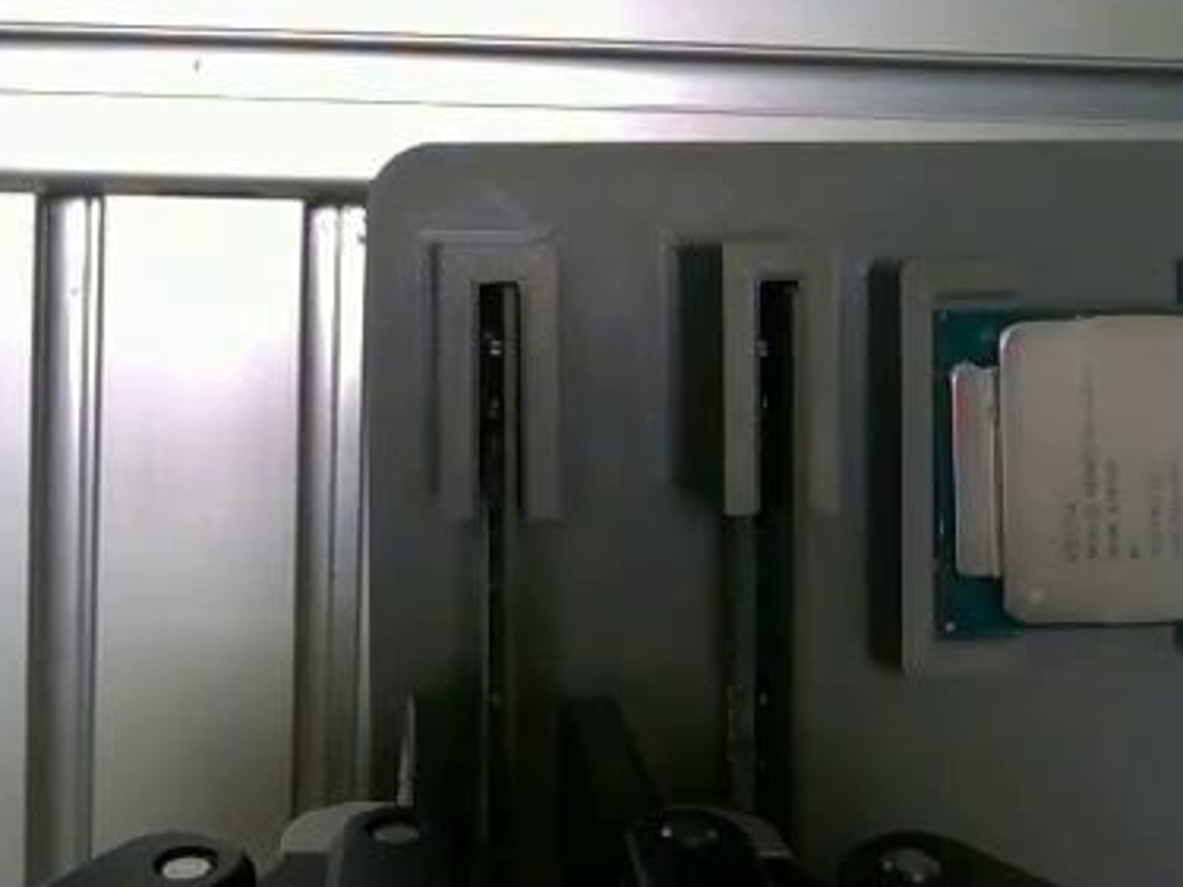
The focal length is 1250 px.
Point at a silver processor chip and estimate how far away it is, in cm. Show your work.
Position in the image: (1130, 415)
Opposite edges: (1131, 316), (1138, 619)
Size in the image = √((1138 - 1131)² + (619 - 316)²) = 303 px
Real size ≈ 4.2 cm
Distance from the camera = focal length × real size / size in the image = 1250 × 4.2 / 303 = 17.3 cm
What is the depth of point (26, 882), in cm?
18.5
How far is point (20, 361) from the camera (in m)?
0.19
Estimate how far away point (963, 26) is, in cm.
19.1
